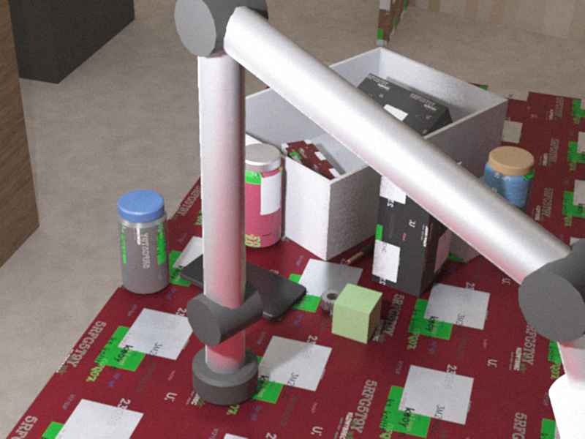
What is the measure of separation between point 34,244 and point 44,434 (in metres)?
1.75

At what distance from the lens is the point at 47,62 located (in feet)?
11.51

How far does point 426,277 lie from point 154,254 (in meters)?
0.35

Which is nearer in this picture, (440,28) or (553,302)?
(553,302)

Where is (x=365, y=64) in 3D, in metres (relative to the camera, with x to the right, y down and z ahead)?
(0.120, -0.257, 1.565)

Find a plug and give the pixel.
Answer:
(362, 253)

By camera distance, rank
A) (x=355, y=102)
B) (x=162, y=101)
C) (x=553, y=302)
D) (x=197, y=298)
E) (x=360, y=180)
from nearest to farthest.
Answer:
(x=553, y=302) → (x=355, y=102) → (x=197, y=298) → (x=360, y=180) → (x=162, y=101)

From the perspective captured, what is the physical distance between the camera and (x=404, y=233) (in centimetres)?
117.4

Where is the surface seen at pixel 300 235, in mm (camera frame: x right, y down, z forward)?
(11, 21, 1293)

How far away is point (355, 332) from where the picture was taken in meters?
1.13

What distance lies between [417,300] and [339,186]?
0.18 m

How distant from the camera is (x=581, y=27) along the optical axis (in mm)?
4014

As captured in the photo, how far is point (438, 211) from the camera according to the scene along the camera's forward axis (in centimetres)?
71.7

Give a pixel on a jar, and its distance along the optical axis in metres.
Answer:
[262,195], 1.240 metres

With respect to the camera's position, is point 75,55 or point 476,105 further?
point 75,55

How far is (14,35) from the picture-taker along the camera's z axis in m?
3.49

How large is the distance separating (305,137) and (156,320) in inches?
19.47

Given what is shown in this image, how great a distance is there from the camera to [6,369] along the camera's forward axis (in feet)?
7.36

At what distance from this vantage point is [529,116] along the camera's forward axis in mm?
1651
